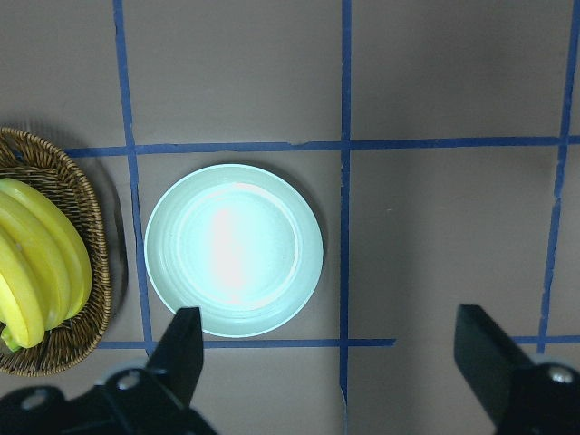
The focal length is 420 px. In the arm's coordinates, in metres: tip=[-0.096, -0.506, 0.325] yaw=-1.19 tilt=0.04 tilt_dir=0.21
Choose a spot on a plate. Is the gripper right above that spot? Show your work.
Plate: pixel (234, 239)
Going straight down, the gripper lands at: (312, 201)
Offset right in the picture ≈ -0.090 m
Offset up in the picture ≈ -0.042 m
Picture right, in the arm's axes = (cos(yaw), sin(yaw)) = (cos(-1.19), sin(-1.19)) = (0.372, -0.928)
Picture up, in the arm's axes = (-sin(yaw), cos(yaw)) = (0.928, 0.372)
Move = offset right × picture right + offset up × picture up = -0.090 × (0.372, -0.928) + (-0.042) × (0.928, 0.372) = (-0.072, 0.068) m
Target = tip + move = (-0.096, -0.506) + (-0.072, 0.068) = (-0.168, -0.438) m
Length of the move = √((-0.072)² + 0.068²) = 0.099 m
Lined up (within 0.02 m)? 0.099 ≥ 0.02, so no
